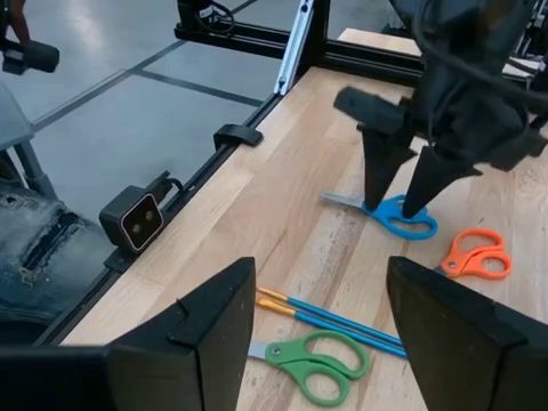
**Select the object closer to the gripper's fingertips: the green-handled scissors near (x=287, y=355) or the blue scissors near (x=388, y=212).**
green-handled scissors

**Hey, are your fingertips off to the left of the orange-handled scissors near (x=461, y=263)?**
Yes

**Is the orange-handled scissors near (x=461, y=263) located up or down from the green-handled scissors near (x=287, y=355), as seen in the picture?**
up

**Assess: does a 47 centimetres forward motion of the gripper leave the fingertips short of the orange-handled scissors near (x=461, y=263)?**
No

